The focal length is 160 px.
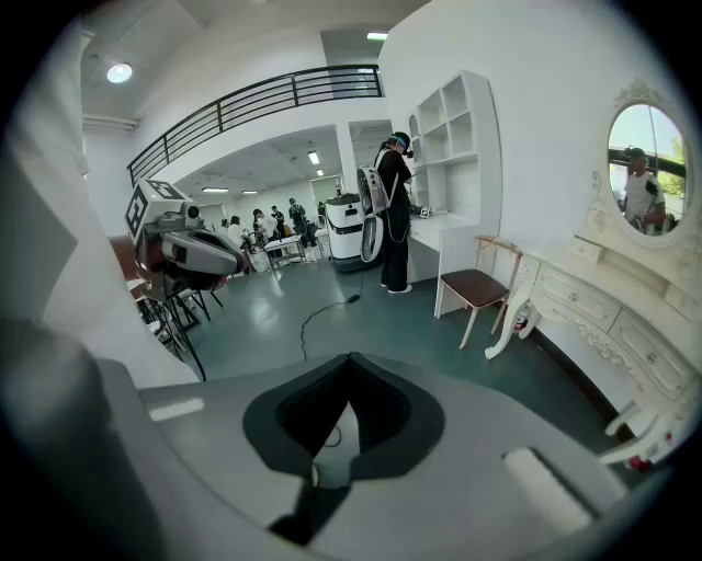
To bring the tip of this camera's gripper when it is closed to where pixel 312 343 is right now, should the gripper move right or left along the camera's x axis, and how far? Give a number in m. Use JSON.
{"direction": "left", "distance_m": 0.343}

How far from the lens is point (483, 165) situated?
2.929 feet

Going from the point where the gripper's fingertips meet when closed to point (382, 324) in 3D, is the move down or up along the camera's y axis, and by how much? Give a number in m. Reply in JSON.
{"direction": "down", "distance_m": 0.384}

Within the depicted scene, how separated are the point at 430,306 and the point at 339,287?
1169 mm

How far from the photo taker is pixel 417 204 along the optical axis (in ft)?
6.46

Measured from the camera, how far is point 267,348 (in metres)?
1.43

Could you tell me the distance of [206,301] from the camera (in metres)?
2.53

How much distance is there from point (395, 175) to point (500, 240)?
1.01 metres

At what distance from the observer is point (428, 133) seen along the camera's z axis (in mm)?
1290

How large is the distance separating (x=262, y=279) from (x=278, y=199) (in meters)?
2.52

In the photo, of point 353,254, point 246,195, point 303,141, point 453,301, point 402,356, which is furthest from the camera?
point 246,195

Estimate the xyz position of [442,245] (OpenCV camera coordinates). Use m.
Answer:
(0.676, -0.235, 1.124)

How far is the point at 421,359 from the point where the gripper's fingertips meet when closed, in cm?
125.4

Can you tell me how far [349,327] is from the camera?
1.54 metres

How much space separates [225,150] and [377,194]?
10.860 ft

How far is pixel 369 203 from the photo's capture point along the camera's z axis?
4.885 ft

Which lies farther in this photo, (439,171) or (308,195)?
(308,195)

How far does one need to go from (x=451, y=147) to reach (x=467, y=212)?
25.45 inches

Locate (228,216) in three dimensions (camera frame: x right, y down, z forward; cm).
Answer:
(-360.7, -182.2, 411.4)

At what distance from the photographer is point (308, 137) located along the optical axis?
287.2 centimetres

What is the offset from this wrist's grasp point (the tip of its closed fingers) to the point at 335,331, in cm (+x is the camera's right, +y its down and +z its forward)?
(-14.1, 45.3, 141.4)

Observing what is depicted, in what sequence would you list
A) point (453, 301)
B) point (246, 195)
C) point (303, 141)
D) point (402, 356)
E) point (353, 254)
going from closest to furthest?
point (402, 356), point (453, 301), point (353, 254), point (303, 141), point (246, 195)

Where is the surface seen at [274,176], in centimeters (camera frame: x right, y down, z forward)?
(-201.9, -268.8, 380.5)

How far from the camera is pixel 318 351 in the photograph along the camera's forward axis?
52.77 inches

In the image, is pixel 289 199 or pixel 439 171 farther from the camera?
pixel 289 199

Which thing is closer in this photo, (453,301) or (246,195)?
(453,301)

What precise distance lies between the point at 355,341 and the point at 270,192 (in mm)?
4545
